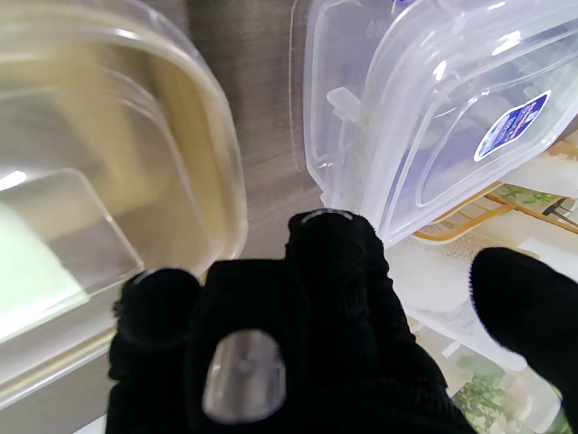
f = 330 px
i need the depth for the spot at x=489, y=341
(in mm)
374 millimetres
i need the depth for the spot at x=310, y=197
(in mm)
258 millimetres
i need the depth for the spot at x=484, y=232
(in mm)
494 millimetres
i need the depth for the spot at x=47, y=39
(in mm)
57 millimetres
